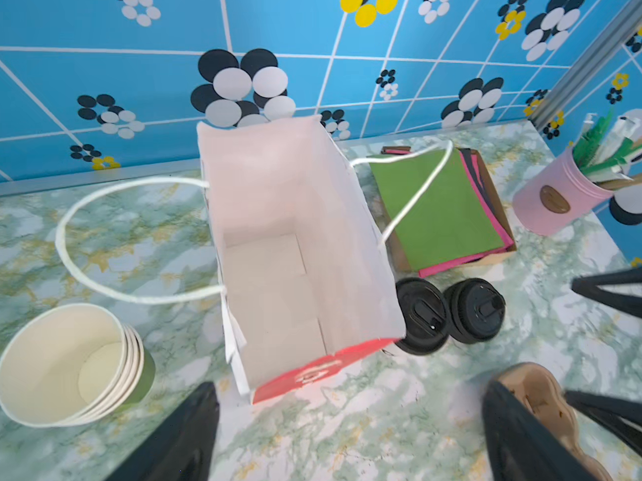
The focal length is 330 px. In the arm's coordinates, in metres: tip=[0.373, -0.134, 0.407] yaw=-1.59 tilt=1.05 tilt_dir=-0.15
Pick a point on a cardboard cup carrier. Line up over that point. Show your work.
Cardboard cup carrier: pixel (306, 289)
Going straight down, the gripper lands at: (271, 426)
Error right in the image ≈ 0.034 m
Error up in the image ≈ 0.169 m
Image right, in the arm's axes = (cos(yaw), sin(yaw)) = (cos(-1.59), sin(-1.59)) = (-0.019, -1.000)
Image up, in the arm's axes = (-sin(yaw), cos(yaw)) = (1.000, -0.019)
Move = error right × image right + error up × image up = 0.034 × (-0.019, -1.000) + 0.169 × (1.000, -0.019) = (0.168, -0.037) m
New position = tip + move = (0.373, -0.134) + (0.168, -0.037) = (0.541, -0.171) m
Length of the move = √(0.168² + (-0.037)²) = 0.172 m
Lined up to begin with (within 0.02 m)? 0.172 ≥ 0.02, so no
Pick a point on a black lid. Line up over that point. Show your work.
Black lid: pixel (421, 300)
Going straight down, the gripper lands at: (271, 426)
Error right in the image ≈ 0.163 m
Error up in the image ≈ 0.123 m
Image right, in the arm's axes = (cos(yaw), sin(yaw)) = (cos(-1.59), sin(-1.59)) = (-0.019, -1.000)
Image up, in the arm's axes = (-sin(yaw), cos(yaw)) = (1.000, -0.019)
Move = error right × image right + error up × image up = 0.163 × (-0.019, -1.000) + 0.123 × (1.000, -0.019) = (0.120, -0.165) m
New position = tip + move = (0.373, -0.134) + (0.120, -0.165) = (0.493, -0.299) m
Length of the move = √(0.120² + (-0.165)²) = 0.204 m
Lined up to begin with (within 0.02 m)? 0.204 ≥ 0.02, so no
